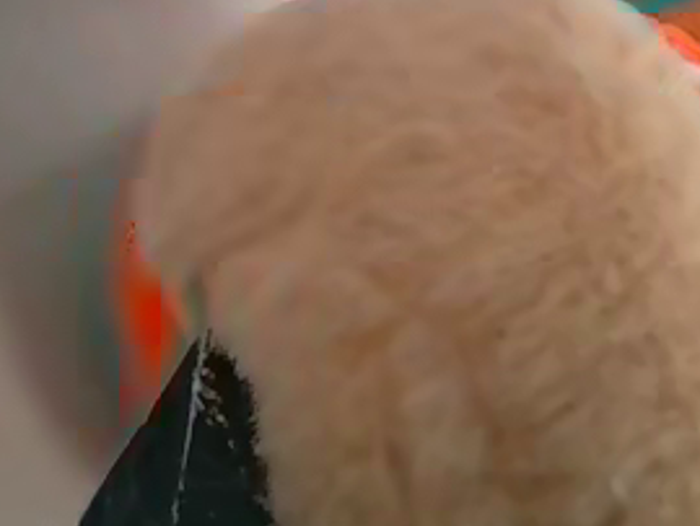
Operator: Need depth of the tan plush charm at pixel column 506, row 377 from the camera.
(A) 33 millimeters
(B) 57 millimeters
Robot: B
Operator: Please report the distance between the lens and the surface at column 493, row 104.
(A) 115 millimeters
(B) 61 millimeters
Robot: B
Operator: Estimate the camera's range to the surface at column 289, row 281.
(A) 296 millimeters
(B) 61 millimeters
(C) 135 millimeters
(D) 28 millimeters
Robot: B
Operator: How far off is the surface at column 6, row 408 from whoever took this picture?
(A) 101 millimeters
(B) 55 millimeters
(C) 184 millimeters
(D) 30 millimeters
Robot: C
Operator: Tell me the distance between the tan plush charm at pixel column 506, row 377 and the surface at column 493, row 104. A rough figure will do.
Robot: 16 millimeters.
Operator: depth from camera for the surface at column 579, row 133
(A) 100 millimeters
(B) 60 millimeters
Robot: B
Operator: Assess if the surface at column 561, row 348 is at a larger distance from the camera than the surface at column 24, row 377.
(A) No
(B) Yes
Robot: A
Operator: dist the surface at column 213, row 485 to the surface at column 561, row 348?
(A) 46 millimeters
(B) 23 millimeters
Robot: B
